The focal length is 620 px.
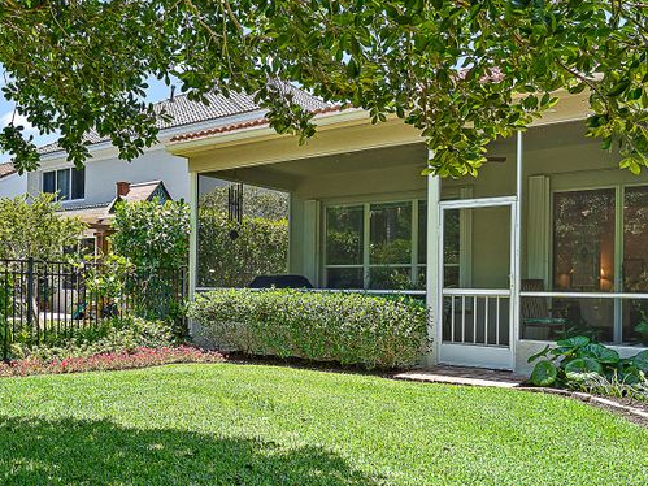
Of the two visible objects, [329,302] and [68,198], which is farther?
[68,198]

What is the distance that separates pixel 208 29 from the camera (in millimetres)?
4895

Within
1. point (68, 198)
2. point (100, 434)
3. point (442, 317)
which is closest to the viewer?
point (100, 434)

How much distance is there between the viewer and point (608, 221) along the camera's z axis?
1136 cm

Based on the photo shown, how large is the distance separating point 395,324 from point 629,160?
5.87 m

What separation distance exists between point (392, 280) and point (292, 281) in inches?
78.0

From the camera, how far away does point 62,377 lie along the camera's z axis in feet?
26.2

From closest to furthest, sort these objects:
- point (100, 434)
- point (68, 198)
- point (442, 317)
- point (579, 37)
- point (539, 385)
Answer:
point (579, 37)
point (100, 434)
point (539, 385)
point (442, 317)
point (68, 198)

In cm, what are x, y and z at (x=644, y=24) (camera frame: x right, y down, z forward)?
(162, -112, 372)

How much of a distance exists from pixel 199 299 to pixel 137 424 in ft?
20.5

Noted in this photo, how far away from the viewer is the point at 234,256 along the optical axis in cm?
1302

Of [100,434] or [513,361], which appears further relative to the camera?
[513,361]

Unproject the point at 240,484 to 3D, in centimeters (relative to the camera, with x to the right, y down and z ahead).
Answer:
(-53, 152, 381)

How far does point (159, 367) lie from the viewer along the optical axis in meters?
9.44

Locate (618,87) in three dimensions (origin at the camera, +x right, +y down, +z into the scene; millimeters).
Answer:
(1399, -745, 3454)

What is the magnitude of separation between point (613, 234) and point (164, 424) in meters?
8.59

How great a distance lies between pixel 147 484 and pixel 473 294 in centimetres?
732

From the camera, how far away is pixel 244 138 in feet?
37.1

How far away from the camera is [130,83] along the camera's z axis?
18.3ft

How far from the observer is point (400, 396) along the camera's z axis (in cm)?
748

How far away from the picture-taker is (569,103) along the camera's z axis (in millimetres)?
9435

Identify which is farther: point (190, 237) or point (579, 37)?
point (190, 237)

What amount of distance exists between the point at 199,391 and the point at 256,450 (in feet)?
8.67
